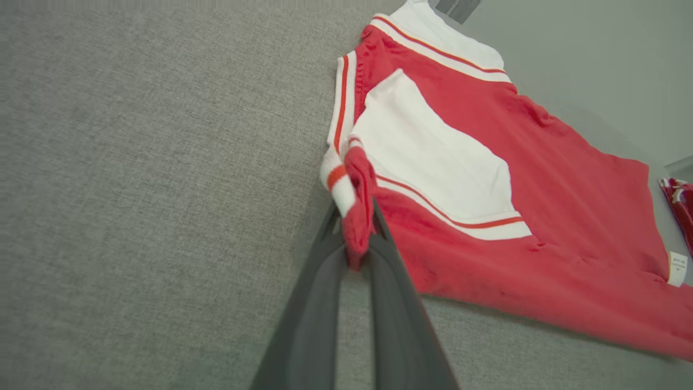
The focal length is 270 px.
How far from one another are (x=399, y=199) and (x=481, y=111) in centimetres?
14.9

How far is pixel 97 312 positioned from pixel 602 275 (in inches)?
13.42

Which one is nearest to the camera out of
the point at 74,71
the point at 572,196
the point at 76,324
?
the point at 76,324

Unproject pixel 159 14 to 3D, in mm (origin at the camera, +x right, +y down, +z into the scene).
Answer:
(-119, -109, 161)

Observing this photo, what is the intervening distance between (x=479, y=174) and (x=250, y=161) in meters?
0.165

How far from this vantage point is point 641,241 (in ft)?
0.876

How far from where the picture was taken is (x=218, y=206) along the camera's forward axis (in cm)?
13.2

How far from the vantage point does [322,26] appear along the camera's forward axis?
213 mm

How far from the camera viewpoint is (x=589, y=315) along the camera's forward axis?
187mm

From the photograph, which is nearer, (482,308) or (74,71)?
(74,71)

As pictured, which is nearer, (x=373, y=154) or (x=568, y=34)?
(x=373, y=154)

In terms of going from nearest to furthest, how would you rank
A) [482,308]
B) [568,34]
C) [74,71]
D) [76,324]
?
[76,324] < [74,71] < [482,308] < [568,34]

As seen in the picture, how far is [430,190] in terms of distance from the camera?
0.179 m

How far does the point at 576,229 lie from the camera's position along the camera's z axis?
23.1 centimetres

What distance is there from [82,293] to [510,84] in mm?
358

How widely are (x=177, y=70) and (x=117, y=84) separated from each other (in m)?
0.031

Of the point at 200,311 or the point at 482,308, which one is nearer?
the point at 200,311

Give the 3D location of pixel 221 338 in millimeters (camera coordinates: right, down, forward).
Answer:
(-56, 68, 115)

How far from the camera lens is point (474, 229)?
0.596 ft

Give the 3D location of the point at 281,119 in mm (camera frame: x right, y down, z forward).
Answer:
(-40, -40, 162)

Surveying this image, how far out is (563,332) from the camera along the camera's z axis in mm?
188

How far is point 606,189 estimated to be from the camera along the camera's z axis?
0.929ft

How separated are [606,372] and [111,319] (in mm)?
326
